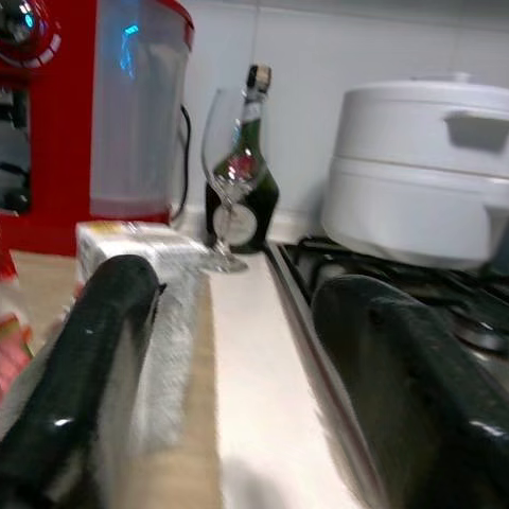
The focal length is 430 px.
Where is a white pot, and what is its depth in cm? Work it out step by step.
Position in the image: (416, 216)
Endpoints: (427, 265), (439, 171)
Apparent size = √((439 - 427)² + (265 - 171)²) = 95 px
Real size ≈ 8.7 cm
Depth = focal length · real size / apparent size = 430 · 8.7 / 95 = 39.4 cm
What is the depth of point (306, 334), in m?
0.320
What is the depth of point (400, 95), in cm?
39.5
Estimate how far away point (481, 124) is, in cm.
37.0
